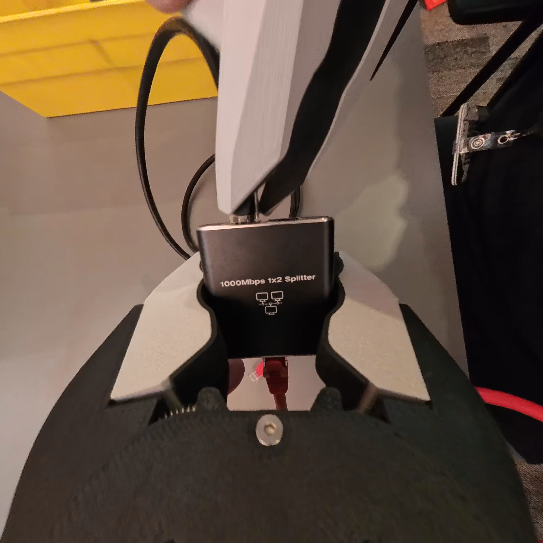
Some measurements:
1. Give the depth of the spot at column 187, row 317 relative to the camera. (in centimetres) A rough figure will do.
About 8 centimeters.
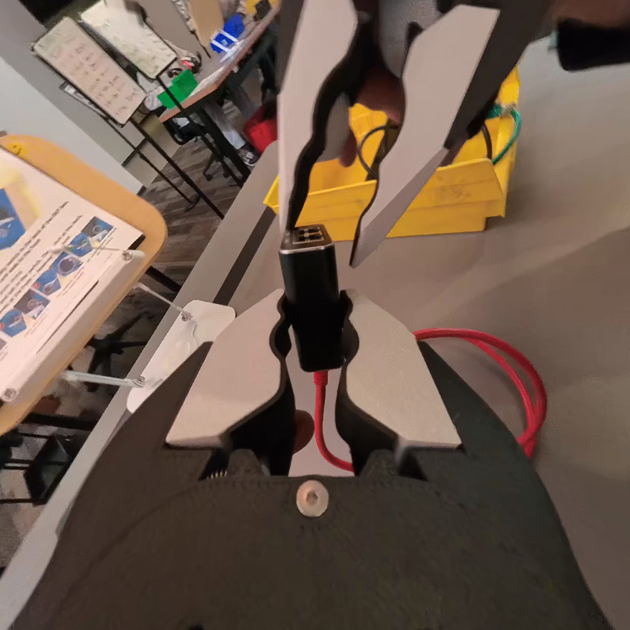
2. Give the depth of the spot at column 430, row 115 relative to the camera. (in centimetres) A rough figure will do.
About 10 centimeters.
